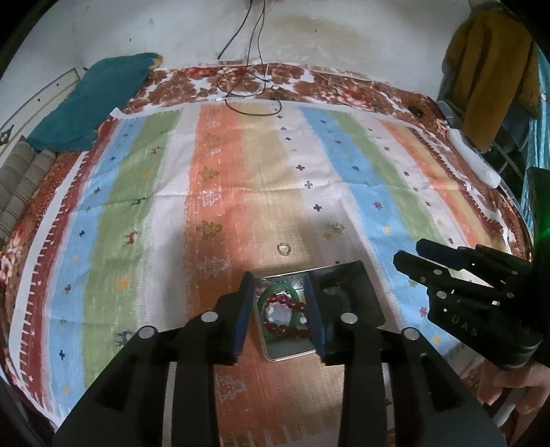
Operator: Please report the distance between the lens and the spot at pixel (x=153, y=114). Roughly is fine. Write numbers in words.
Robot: Fifty-two centimetres.
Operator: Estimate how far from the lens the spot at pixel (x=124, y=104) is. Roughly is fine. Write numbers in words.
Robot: Fifty-two centimetres.
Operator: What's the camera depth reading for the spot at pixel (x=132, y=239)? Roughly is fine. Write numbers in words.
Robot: Twenty-eight centimetres.
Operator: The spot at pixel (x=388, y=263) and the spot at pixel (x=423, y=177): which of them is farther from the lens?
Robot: The spot at pixel (x=423, y=177).
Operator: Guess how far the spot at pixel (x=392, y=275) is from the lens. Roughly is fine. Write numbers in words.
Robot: Thirty-one centimetres.
